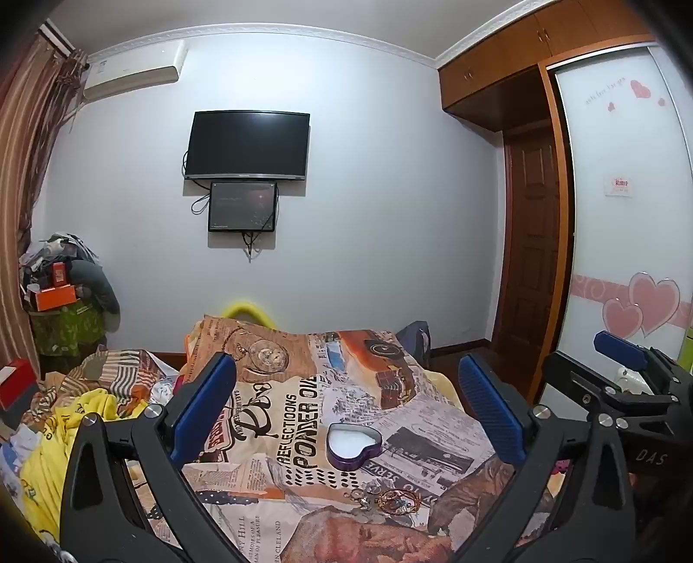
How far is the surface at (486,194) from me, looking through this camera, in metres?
1.955m
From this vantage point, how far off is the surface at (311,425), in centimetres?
44.8cm
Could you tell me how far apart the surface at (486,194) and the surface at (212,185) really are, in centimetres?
205.0cm
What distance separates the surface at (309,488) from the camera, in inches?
11.4in
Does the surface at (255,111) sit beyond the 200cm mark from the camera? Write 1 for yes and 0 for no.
0
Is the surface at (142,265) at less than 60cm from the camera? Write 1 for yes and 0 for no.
0
